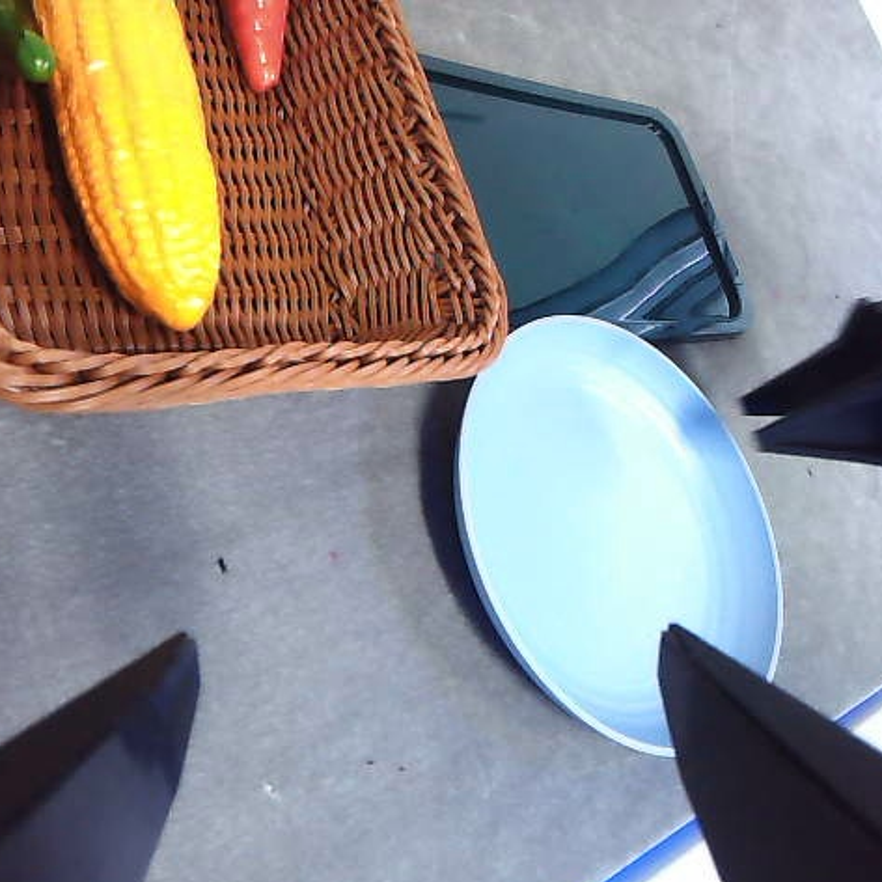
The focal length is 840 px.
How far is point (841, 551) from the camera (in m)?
0.525
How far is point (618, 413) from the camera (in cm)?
44.0
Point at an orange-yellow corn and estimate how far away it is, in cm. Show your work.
Pixel: (140, 157)
Edges: (68, 174), (207, 147)
Size in pixels = √((207 − 68)² + (174 − 147)²) = 142 px
Physical size ≈ 4.3 cm
Depth = focal length × physical size ÷ size in pixels = 840 × 4.3 ÷ 142 = 25.4 cm
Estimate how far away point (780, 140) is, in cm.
69.9
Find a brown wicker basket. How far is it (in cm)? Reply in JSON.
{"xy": [288, 278], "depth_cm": 33.7}
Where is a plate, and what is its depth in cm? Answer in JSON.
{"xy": [625, 506], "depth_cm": 41.8}
